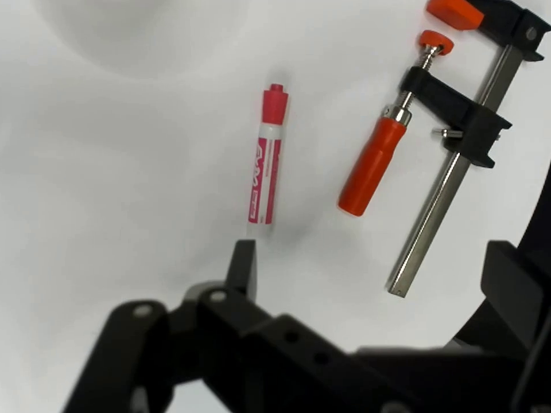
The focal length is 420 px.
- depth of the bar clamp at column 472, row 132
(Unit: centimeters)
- About 34.4 cm
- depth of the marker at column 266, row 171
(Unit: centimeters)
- About 32.0 cm
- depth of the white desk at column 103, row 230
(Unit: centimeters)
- About 31.0 cm
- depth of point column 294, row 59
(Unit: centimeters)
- About 31.4 cm
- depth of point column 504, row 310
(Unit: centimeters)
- About 14.1 cm
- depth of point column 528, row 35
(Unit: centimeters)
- About 33.8 cm
